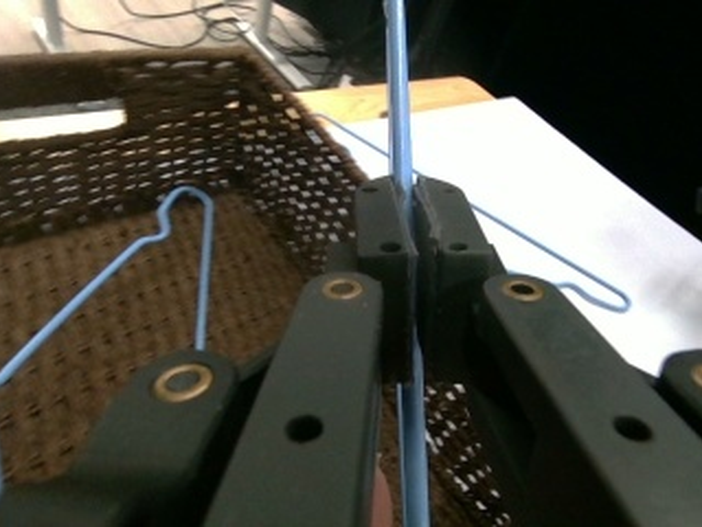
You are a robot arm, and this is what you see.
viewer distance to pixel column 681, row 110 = 112.0 cm.
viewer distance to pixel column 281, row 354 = 6.5 cm.
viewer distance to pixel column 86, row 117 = 41.4 cm.
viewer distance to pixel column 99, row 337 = 29.6 cm.
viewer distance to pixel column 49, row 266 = 31.9 cm.
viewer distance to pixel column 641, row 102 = 119.0 cm.
